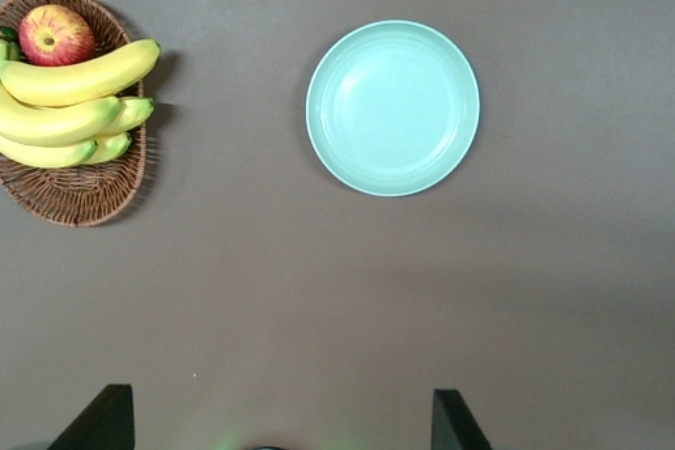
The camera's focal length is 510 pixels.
Q: For a 300 mm opening, is the mint-green plate at pixel column 394, row 97 narrow enough?
A: yes
